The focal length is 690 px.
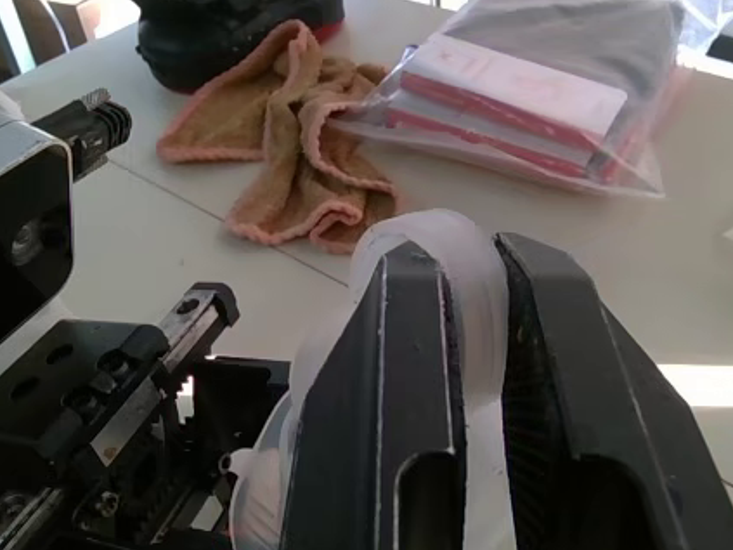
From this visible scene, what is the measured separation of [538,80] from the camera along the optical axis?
50.4 cm

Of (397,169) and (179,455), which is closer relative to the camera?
(179,455)

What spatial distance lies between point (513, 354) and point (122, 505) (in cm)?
9.7

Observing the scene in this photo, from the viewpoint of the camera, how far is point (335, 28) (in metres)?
0.71

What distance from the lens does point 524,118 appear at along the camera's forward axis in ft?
1.57

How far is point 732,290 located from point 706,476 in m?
0.40

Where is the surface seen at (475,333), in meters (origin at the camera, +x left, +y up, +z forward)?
(-0.014, -0.007, 0.088)

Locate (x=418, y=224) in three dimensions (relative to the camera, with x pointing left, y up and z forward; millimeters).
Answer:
(-8, 7, 98)

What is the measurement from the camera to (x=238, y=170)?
1.822 feet

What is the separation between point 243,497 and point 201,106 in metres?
0.53

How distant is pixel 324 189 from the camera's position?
49.4 cm

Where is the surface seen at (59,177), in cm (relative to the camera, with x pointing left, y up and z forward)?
(5.9, 1.9, 13.1)

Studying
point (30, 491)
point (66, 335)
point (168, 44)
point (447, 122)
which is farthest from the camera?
point (168, 44)

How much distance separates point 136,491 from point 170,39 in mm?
558

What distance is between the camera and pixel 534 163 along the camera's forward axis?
0.48m

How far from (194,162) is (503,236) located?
51.6 cm

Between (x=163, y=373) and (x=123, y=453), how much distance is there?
0.02m

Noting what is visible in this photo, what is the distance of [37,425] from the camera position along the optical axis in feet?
0.43

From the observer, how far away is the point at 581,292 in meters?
0.08

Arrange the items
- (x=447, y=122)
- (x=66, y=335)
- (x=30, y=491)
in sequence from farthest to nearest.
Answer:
(x=447, y=122), (x=66, y=335), (x=30, y=491)

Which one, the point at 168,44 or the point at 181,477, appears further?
the point at 168,44

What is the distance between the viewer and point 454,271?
3.46 inches

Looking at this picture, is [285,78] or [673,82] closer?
[673,82]
